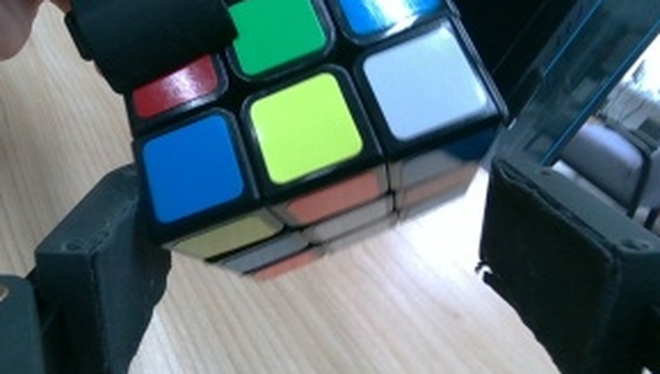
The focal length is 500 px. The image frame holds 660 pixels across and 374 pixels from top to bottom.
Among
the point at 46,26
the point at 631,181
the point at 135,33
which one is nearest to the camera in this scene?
the point at 135,33

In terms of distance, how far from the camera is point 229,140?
0.080 metres

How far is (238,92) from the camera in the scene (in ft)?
0.266

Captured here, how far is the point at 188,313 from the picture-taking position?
19.3cm

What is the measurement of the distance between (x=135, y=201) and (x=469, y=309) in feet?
0.847

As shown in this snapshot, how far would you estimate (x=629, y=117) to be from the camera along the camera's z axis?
4.148 m

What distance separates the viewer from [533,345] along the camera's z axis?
0.303m

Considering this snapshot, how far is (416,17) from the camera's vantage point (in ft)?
0.263

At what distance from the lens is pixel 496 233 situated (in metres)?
0.094

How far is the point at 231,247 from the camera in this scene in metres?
0.092

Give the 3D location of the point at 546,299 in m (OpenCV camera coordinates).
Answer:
(0.034, 0.018, 0.084)

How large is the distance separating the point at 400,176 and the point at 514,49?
1366mm

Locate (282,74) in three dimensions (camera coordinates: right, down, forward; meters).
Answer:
(-0.008, -0.019, 0.081)

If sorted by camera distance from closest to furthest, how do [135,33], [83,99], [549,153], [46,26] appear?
[135,33] < [83,99] < [46,26] < [549,153]

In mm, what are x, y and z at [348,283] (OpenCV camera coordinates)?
(9, 50, 261)

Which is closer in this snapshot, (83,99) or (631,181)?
(83,99)

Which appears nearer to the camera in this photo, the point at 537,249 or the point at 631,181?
the point at 537,249

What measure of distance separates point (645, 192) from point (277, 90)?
136.84 inches

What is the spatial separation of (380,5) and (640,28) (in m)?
1.872

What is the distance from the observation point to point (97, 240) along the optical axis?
0.217 ft

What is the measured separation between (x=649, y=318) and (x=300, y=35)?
0.065m

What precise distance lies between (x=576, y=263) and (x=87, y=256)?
0.224 ft
